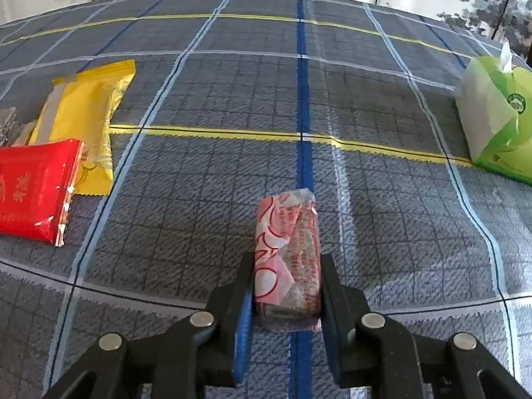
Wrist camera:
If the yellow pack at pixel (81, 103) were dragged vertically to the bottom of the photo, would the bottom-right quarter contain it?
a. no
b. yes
a
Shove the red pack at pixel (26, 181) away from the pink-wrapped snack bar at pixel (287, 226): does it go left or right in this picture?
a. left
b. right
a
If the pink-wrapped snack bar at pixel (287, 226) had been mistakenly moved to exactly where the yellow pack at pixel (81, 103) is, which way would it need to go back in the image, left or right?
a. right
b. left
a
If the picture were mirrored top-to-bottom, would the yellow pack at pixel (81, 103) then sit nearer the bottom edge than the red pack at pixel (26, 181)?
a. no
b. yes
b
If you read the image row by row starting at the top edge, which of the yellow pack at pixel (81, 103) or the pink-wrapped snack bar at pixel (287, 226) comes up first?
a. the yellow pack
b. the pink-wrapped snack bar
a
